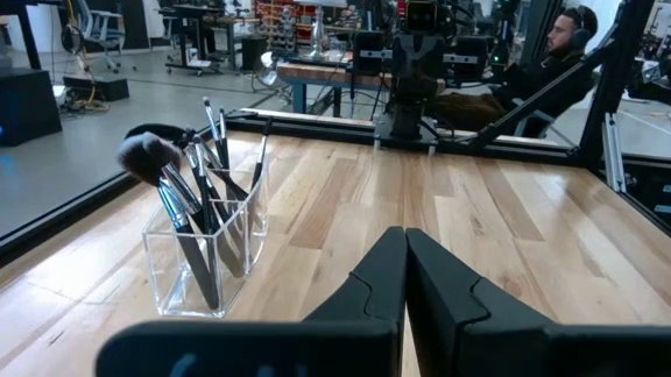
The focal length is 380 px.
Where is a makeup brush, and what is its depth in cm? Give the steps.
Pixel: (133, 157)
Opposite edges: (125, 141), (213, 283)
Size in pixels = sqrt((213 - 125)^2 + (283 - 141)^2) = 167 px
Physical size: about 13.0 cm
Distance from the camera = focal length * physical size / size in pixels = 380 * 13.0 / 167 = 29.6 cm
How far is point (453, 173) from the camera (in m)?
0.645
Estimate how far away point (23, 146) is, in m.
2.519
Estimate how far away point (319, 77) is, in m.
1.678
